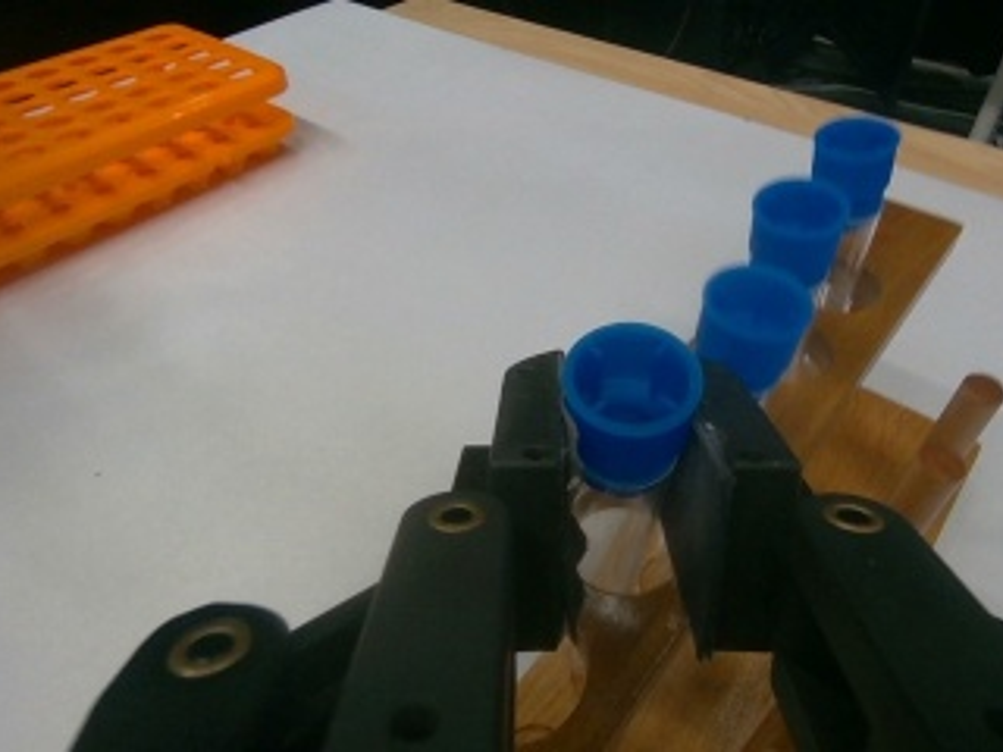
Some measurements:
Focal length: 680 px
I need the width of the blue cap @ (634, 383). Give it in centimeters. Answer: 1.6
Between the orange rack @ (39, 155) and the blue cap @ (634, 383), how far is it, in centimeters? Answer: 35.2
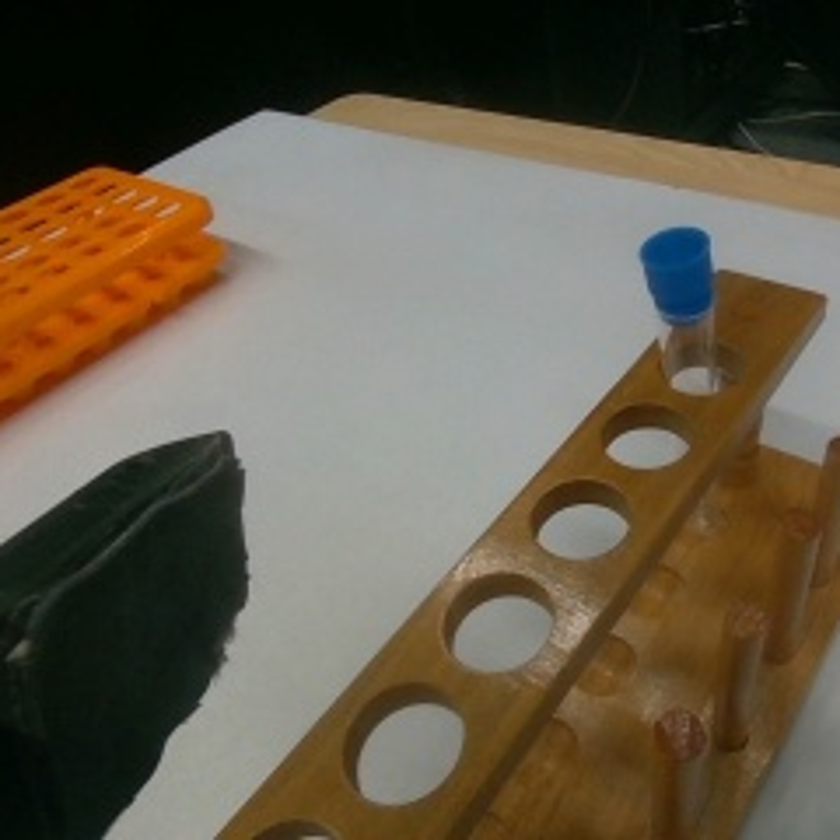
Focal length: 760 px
Between the blue cap @ (677, 250) and the wooden rack @ (624, 733), how far is it, in centimeters? Answer: 12.8
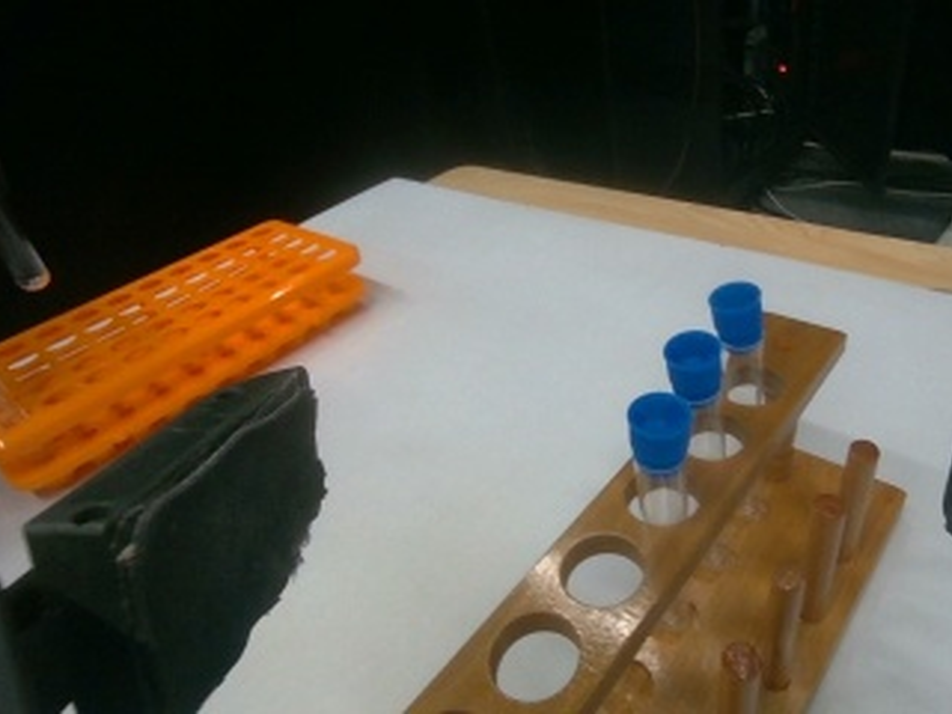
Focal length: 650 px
Between the blue-capped test tube @ (658, 412) and the blue cap @ (694, 349), how far is it, in centimeters? Answer: 2.7
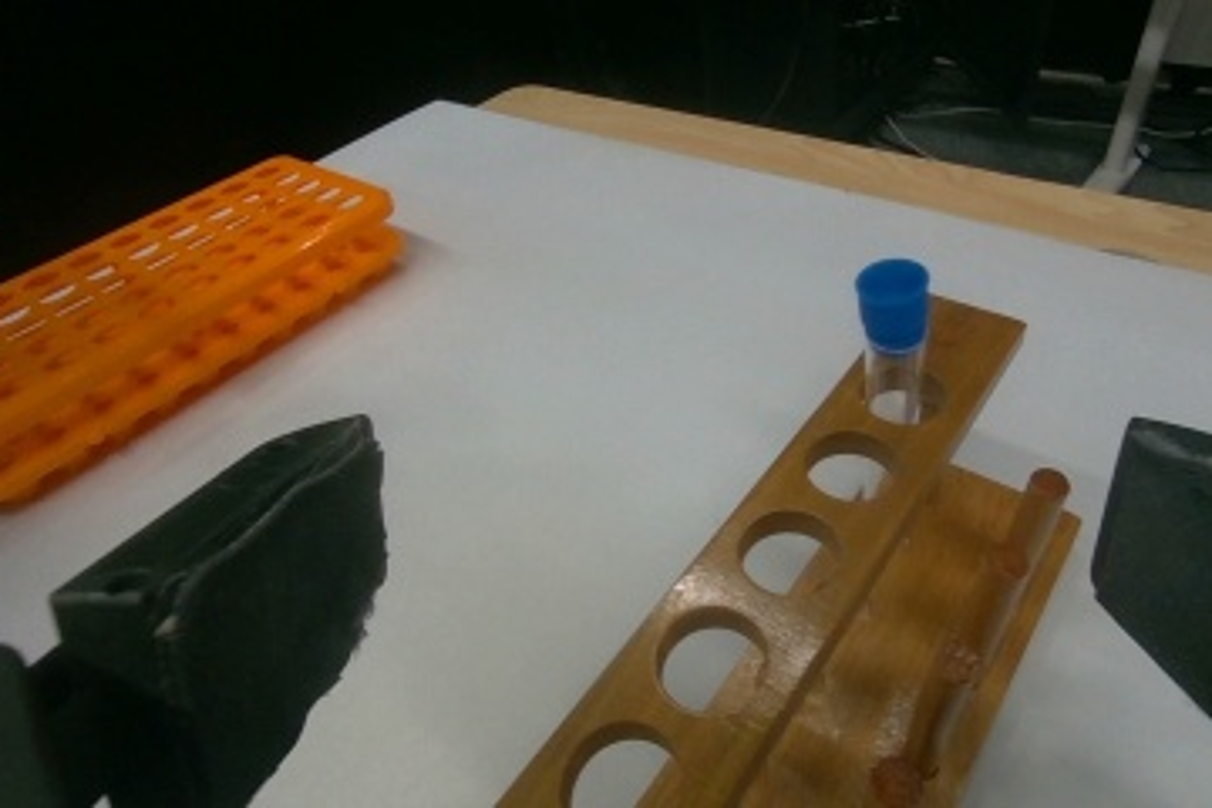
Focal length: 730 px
Between the test tube @ (893, 281) and the orange rack @ (89, 345), how far is it, in centimeters? Answer: 35.8
